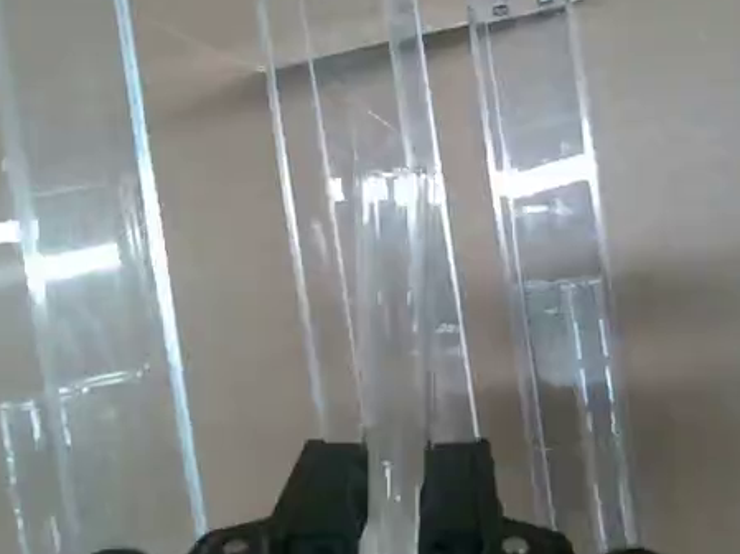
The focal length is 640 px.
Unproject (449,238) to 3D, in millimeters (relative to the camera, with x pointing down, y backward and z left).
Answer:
(-18, -296, -37)

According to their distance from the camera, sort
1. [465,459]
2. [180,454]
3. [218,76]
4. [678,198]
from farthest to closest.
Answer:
[180,454] > [218,76] > [678,198] > [465,459]

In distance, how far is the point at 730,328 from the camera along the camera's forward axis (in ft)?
0.847

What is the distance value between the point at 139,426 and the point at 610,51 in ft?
0.998

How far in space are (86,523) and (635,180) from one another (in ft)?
1.137

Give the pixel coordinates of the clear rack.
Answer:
(320, 198)

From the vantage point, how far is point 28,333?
38.1cm

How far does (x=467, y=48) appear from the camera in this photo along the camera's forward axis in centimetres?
28.7

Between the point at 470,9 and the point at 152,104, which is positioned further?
the point at 152,104

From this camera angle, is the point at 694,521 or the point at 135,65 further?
the point at 135,65

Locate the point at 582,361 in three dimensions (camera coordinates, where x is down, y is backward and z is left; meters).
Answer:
(0.038, -0.280, -0.096)

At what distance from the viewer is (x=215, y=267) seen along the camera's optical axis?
0.339 metres

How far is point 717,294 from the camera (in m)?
0.259

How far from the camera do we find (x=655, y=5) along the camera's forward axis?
25.9 cm

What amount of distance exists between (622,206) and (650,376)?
7.6 centimetres

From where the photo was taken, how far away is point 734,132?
0.252 m

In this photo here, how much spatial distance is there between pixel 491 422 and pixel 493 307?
0.055m

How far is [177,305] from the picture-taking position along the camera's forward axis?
0.348 metres
